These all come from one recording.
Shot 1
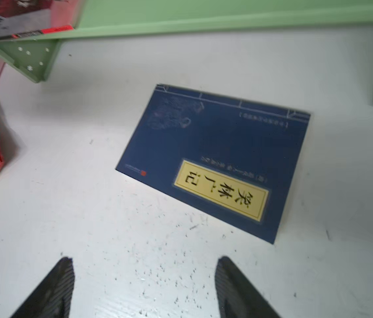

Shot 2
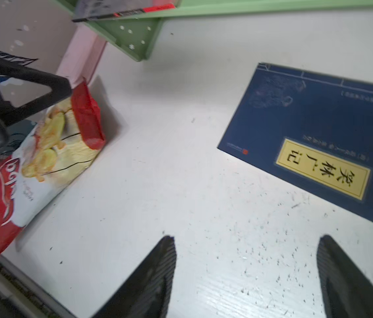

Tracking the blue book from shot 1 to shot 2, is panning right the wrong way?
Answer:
no
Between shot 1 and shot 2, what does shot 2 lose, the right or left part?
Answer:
right
